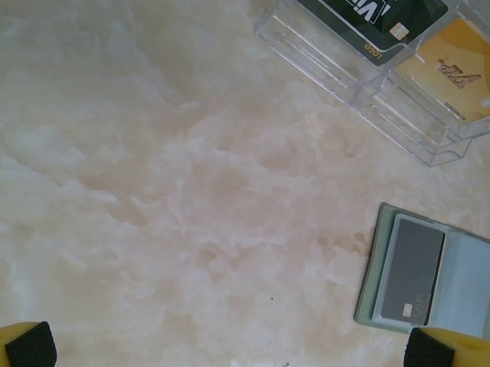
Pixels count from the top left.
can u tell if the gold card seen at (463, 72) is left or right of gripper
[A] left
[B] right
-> [B]
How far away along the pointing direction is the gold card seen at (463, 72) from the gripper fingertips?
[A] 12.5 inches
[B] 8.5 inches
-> [B]
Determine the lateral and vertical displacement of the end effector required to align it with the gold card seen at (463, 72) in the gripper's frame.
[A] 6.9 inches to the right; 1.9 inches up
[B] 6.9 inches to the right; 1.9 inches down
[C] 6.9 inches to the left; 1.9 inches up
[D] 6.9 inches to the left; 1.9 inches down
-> [A]
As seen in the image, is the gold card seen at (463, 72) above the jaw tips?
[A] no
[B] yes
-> [B]
